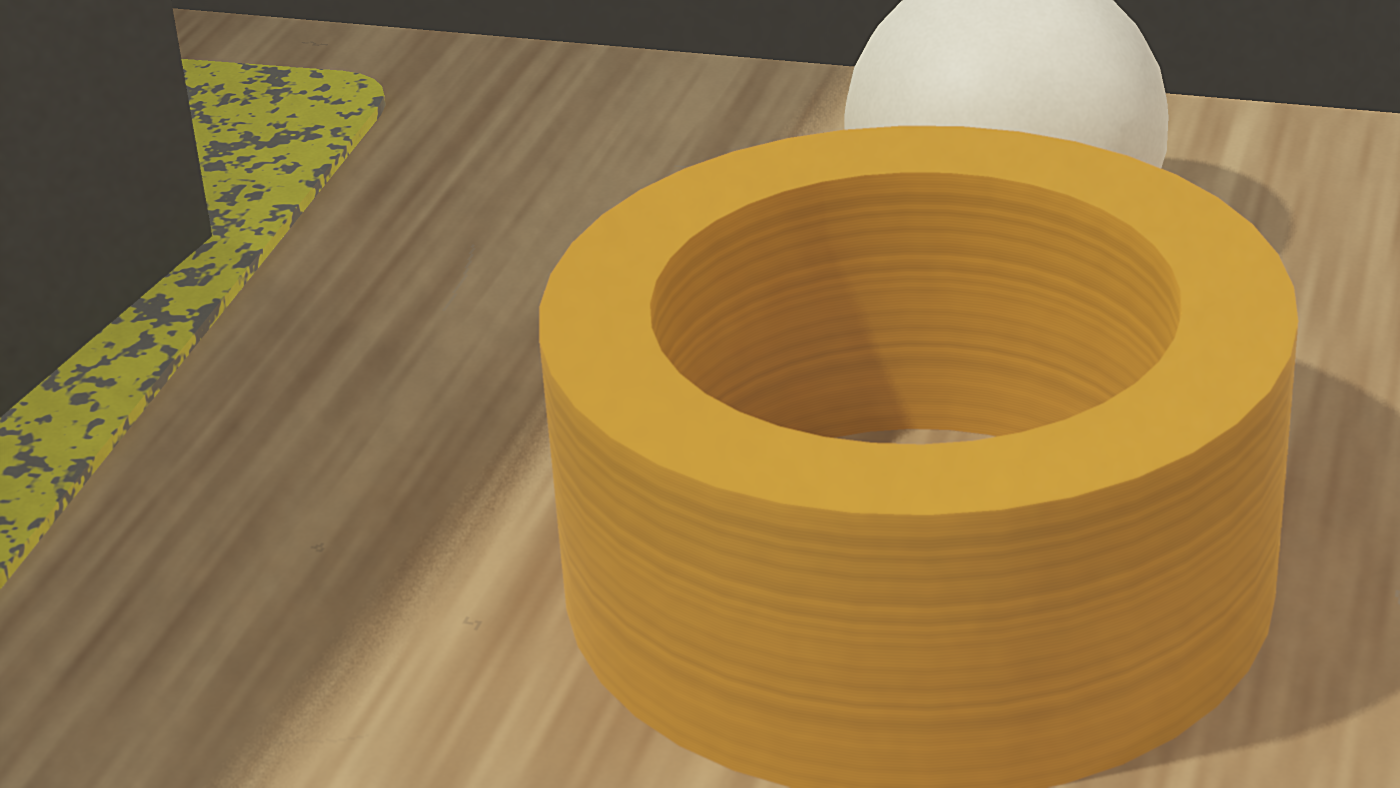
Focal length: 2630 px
Depth of the spot at (195, 75) from the viewer? 55.9 centimetres
Which is farther from the spot the photo was taken from, the spot at (234, 192) or the spot at (767, 318)? the spot at (234, 192)
How far away from the viewer does the spot at (155, 675) sit? 39.0 centimetres
Estimate how far from the lens the spot at (977, 124) is. 43.6 centimetres
How far is the spot at (543, 449) from where the picture was taken? 43.6 centimetres
How far does the camera sit from the spot at (1385, 381)? 44.0 centimetres
